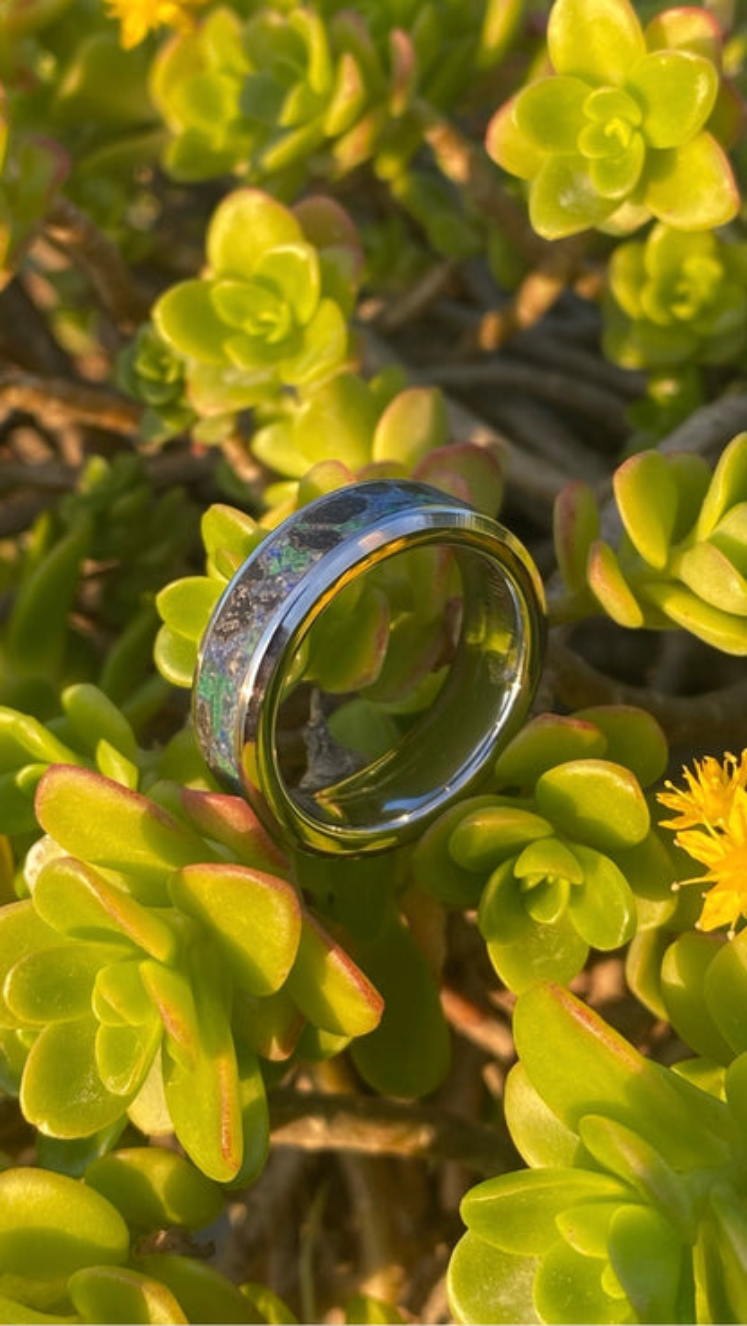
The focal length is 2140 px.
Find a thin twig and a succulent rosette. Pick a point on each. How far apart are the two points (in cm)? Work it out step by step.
Thin twig: at (381, 1129), depth ≈ 15.2 cm
Succulent rosette: at (559, 846), depth ≈ 13.3 cm
Difference across the image ≈ 2.4 cm
Depth difference = 15.2 - 13.3 = 1.9 cm
Distance = √(difference across the image² + depth difference²) = √(2.4² + 1.9²) = 3.1 cm
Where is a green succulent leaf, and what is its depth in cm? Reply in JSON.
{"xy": [207, 1081], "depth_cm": 12.7}
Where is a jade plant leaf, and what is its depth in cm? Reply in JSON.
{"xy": [403, 1018], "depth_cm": 14.7}
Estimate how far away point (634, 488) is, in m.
0.139
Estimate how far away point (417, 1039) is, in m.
0.147
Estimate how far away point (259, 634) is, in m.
0.129
